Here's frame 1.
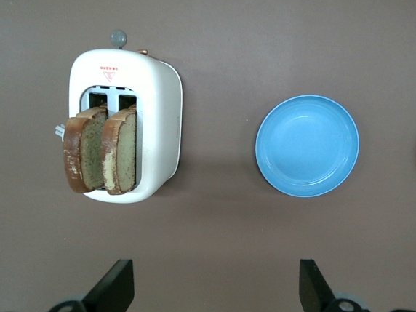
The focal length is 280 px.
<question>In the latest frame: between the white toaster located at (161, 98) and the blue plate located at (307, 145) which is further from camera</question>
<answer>the blue plate</answer>
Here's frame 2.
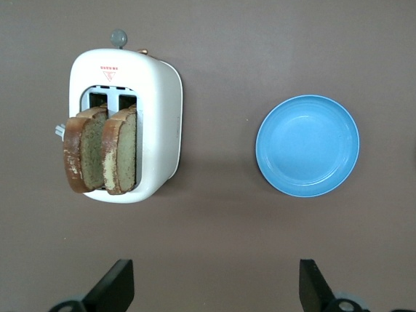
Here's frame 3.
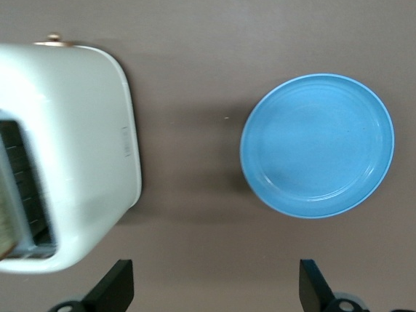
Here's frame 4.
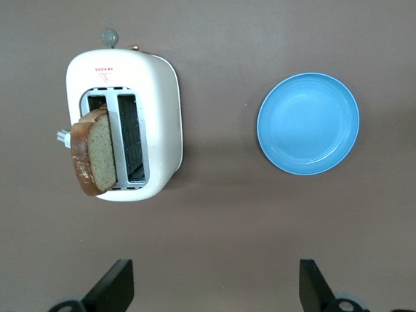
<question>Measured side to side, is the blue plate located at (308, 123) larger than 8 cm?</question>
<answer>yes</answer>
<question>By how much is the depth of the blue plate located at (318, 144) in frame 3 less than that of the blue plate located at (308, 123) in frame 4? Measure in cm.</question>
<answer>17.2 cm</answer>
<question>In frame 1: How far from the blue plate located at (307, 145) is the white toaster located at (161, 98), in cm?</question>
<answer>29.8 cm</answer>
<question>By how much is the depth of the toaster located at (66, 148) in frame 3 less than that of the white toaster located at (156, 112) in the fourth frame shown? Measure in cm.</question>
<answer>15.1 cm</answer>
